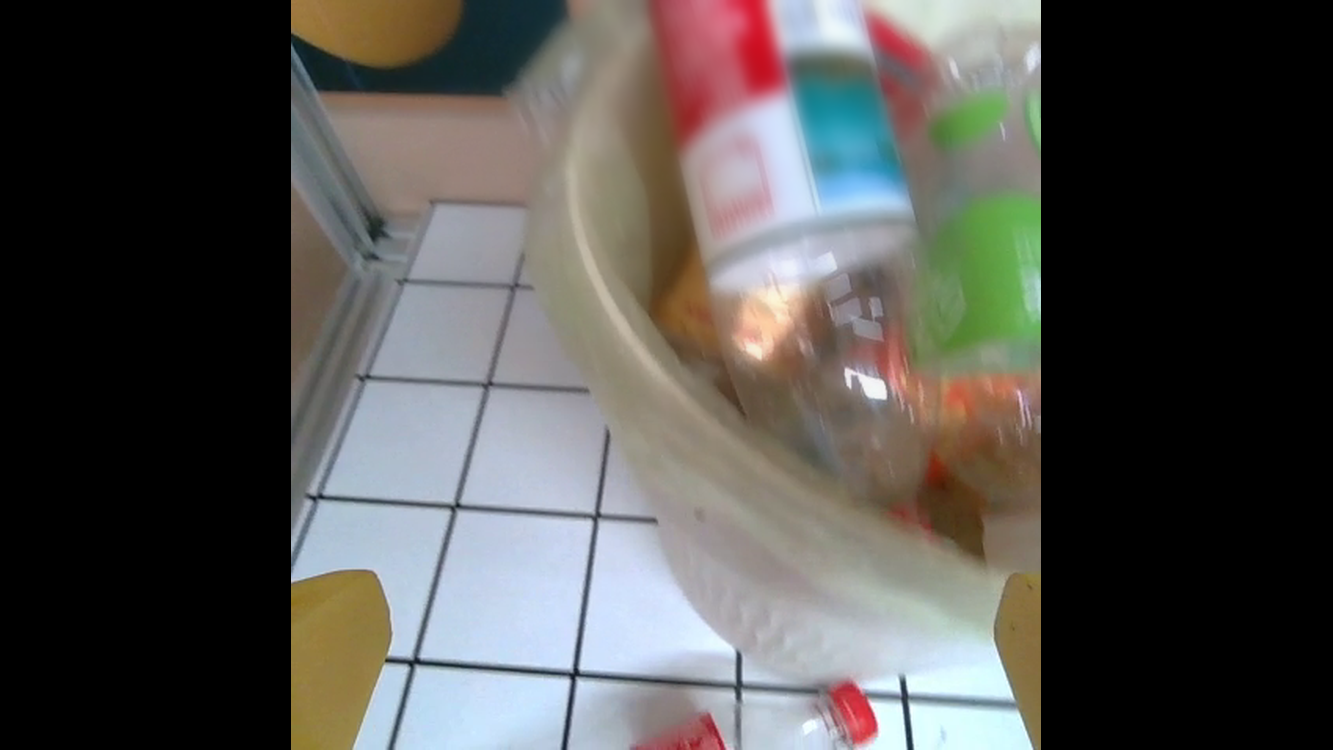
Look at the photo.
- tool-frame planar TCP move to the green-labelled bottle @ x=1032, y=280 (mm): 91 right; 22 up
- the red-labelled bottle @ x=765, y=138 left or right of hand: right
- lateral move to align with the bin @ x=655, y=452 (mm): 9 left
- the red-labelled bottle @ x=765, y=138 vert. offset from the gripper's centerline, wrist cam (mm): 56 up
